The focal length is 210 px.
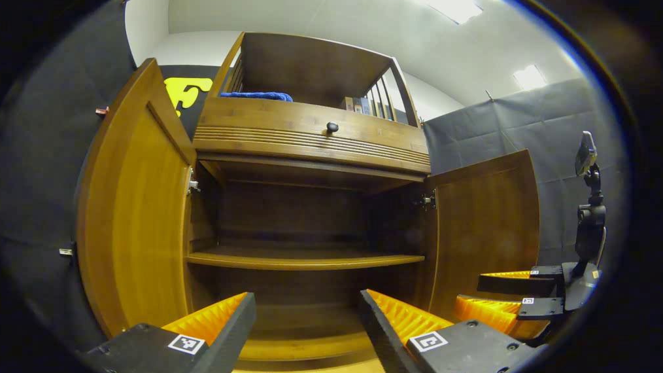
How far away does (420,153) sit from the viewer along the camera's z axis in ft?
1.693

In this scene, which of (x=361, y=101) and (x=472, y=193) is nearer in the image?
(x=472, y=193)

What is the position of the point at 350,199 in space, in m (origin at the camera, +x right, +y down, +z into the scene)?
(0.076, 0.056, 0.808)

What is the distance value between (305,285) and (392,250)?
0.358 meters

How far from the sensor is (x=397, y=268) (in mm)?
571

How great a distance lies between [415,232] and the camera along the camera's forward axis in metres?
0.522

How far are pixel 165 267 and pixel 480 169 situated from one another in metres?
0.600

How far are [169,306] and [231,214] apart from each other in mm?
514

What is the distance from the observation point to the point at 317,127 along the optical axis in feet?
1.453

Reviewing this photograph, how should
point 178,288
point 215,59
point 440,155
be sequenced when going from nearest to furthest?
point 178,288, point 215,59, point 440,155

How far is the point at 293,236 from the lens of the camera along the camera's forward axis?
2.352ft

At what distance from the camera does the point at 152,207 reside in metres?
0.166

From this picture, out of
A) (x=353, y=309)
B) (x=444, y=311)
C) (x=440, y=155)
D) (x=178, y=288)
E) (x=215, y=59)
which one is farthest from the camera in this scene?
(x=440, y=155)

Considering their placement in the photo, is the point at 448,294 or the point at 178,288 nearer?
the point at 178,288

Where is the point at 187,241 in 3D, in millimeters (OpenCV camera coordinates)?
(-264, 115, 308)

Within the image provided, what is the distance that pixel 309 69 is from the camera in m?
0.734

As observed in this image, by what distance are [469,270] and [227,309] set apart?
45.9 cm

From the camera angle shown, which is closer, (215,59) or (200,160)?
(200,160)

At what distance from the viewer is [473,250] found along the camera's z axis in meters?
0.353

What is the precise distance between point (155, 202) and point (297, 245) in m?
0.587

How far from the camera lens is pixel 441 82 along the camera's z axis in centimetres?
200.6

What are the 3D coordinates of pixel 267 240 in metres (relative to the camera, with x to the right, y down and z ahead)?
(-0.223, 0.215, 0.685)

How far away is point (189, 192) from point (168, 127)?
178 millimetres
